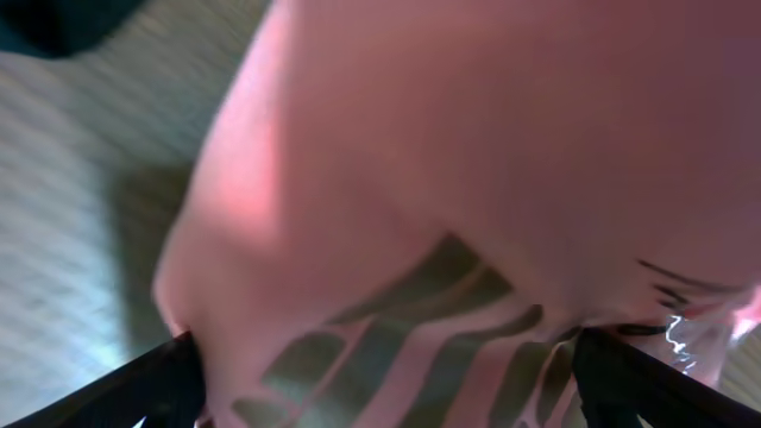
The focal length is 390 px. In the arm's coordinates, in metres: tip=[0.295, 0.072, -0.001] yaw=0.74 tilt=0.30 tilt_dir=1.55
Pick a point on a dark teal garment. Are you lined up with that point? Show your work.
Dark teal garment: at (51, 29)
Going straight down, the gripper lands at: (375, 338)
Gap right in the picture ≈ -0.064 m
Gap up in the picture ≈ 0.072 m
Picture right, in the arm's axes = (cos(yaw), sin(yaw)) = (cos(0.74), sin(0.74)) = (0.738, 0.674)
Picture up, in the arm's axes = (-sin(yaw), cos(yaw)) = (-0.674, 0.738)
Move = gap right × picture right + gap up × picture up = -0.064 × (0.738, 0.674) + 0.072 × (-0.674, 0.738) = (-0.096, 0.010) m
Target = tip + move = (0.295, 0.072) + (-0.096, 0.010) = (0.199, 0.082) m
Distance to move = √((-0.096)² + 0.010²) = 0.097 m
Lined up (within 0.02 m)? 0.097 ≥ 0.02, so no
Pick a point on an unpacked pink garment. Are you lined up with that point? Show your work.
Unpacked pink garment: at (477, 189)
Going straight down, the gripper lands at: (375, 338)
Gap right in the picture ≈ 0.026 m
Gap up in the picture ≈ 0.039 m
Picture right, in the arm's axes = (cos(yaw), sin(yaw)) = (cos(0.74), sin(0.74)) = (0.738, 0.674)
Picture up, in the arm's axes = (-sin(yaw), cos(yaw)) = (-0.674, 0.738)
Move = gap right × picture right + gap up × picture up = 0.026 × (0.738, 0.674) + 0.039 × (-0.674, 0.738) = (-0.007, 0.046) m
Target = tip + move = (0.295, 0.072) + (-0.007, 0.046) = (0.288, 0.118) m
Distance to move = √((-0.007)² + 0.046²) = 0.047 m
Lined up (within 0.02 m)? 0.047 ≥ 0.02, so no
